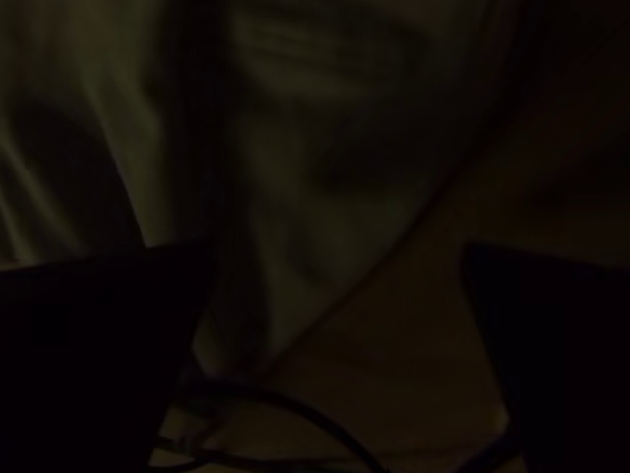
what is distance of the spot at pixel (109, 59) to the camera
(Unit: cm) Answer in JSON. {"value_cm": 12}
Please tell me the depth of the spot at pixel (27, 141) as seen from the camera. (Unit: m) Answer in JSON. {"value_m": 0.14}
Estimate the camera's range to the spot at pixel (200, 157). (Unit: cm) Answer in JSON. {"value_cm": 13}
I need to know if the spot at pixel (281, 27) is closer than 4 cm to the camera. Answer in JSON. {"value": false}
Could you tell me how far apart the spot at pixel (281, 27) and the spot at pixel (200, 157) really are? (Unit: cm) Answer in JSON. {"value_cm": 4}
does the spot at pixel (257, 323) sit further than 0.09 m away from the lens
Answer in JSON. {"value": true}
